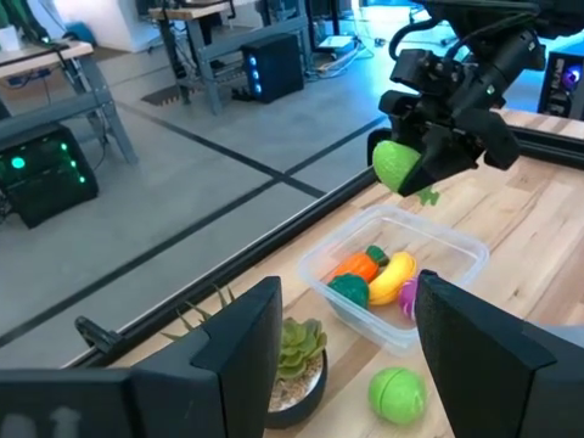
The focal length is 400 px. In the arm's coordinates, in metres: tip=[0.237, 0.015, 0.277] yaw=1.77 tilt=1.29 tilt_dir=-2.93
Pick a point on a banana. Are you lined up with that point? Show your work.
Banana: at (398, 273)
Spot straight below the gripper: below the picture
Error right in the picture ≈ 0.079 m
Error up in the picture ≈ 0.274 m
Picture right, in the arm's axes = (cos(yaw), sin(yaw)) = (cos(1.77), sin(1.77)) = (-0.198, 0.980)
Picture up, in the arm's axes = (-sin(yaw), cos(yaw)) = (-0.980, -0.198)
Move = error right × picture right + error up × picture up = 0.079 × (-0.198, 0.980) + 0.274 × (-0.980, -0.198) = (-0.284, 0.023) m
New position = tip + move = (0.237, 0.015) + (-0.284, 0.023) = (-0.047, 0.038) m
Distance to move = √((-0.284)² + 0.023²) = 0.285 m
Lined up (within 0.02 m)? 0.285 ≥ 0.02, so no
